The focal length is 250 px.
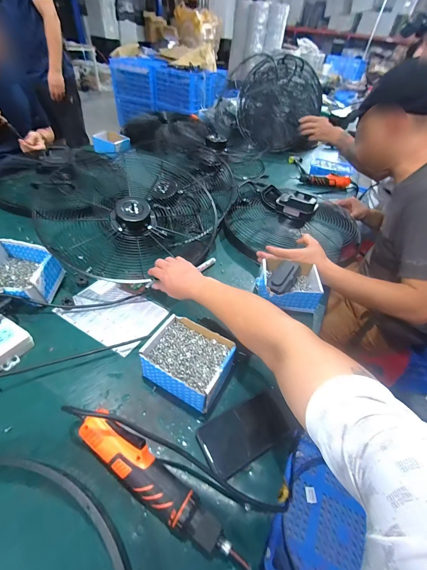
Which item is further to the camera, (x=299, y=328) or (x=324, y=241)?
(x=324, y=241)

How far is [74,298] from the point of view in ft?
1.895

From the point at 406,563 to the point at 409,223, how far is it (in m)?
0.713

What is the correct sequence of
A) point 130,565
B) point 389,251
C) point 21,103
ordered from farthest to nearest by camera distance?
point 21,103 > point 389,251 > point 130,565

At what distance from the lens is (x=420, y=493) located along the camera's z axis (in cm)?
16.3

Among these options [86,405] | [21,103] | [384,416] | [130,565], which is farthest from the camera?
[21,103]

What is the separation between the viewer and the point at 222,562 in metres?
0.296

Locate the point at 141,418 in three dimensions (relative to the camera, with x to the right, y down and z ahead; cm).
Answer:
(-11.7, 21.7, 40.8)

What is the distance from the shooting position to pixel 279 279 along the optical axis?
58.2 cm

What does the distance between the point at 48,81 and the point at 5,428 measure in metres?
2.402

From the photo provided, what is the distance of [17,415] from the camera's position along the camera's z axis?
38.8 centimetres

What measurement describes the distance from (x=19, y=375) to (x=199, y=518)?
366 millimetres

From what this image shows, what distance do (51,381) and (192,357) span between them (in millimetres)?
244

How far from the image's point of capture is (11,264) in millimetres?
597

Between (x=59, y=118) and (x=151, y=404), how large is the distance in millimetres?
2507

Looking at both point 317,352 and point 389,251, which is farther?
point 389,251

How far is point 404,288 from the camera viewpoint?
0.597 meters

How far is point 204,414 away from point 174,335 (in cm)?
14.2

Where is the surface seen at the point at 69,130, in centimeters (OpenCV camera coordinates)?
(-123.1, -132.5, 214.6)

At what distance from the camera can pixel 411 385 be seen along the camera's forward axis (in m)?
1.380

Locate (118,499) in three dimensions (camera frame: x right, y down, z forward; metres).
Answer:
(-0.124, 0.282, 0.329)

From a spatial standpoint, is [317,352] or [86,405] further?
[86,405]

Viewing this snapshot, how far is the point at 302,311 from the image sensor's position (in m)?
0.603
